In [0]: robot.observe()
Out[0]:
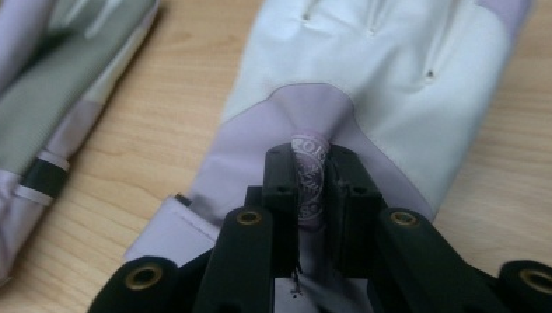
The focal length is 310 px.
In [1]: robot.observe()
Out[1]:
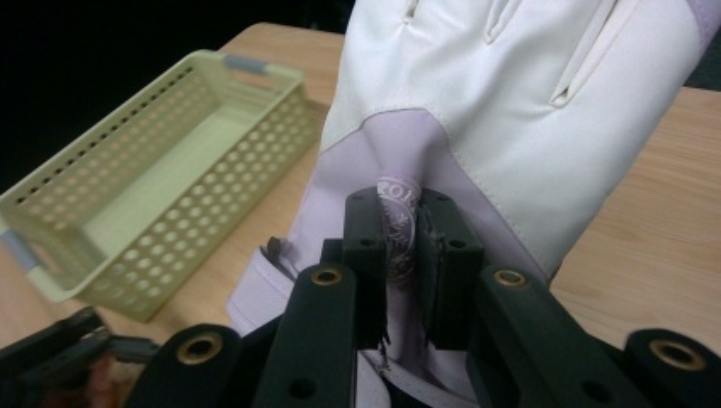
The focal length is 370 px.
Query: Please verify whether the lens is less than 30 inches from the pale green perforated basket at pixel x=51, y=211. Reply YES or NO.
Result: YES
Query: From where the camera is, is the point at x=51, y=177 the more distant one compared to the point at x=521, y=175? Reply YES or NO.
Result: YES
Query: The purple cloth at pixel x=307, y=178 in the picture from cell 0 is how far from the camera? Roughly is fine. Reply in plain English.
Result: I'd say 4 inches.
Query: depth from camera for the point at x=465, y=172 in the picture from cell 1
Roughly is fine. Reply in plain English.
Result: Close to 4 inches.
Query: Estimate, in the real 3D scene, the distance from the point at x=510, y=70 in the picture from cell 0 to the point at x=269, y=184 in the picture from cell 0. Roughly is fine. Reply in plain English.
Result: Around 6 inches.
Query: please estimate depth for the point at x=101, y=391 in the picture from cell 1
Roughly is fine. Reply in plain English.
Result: Close to 10 inches.
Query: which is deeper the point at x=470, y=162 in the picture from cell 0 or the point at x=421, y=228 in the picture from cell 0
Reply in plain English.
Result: I'd go with the point at x=470, y=162 in the picture from cell 0.
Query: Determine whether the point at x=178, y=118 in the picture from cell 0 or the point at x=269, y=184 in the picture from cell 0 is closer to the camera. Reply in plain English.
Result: The point at x=269, y=184 in the picture from cell 0 is closer to the camera.
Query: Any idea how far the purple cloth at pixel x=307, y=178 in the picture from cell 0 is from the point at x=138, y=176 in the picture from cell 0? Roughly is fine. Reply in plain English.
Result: I'd say 4 inches.
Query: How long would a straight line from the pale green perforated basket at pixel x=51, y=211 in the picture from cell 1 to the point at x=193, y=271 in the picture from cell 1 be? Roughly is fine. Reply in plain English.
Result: 8 inches
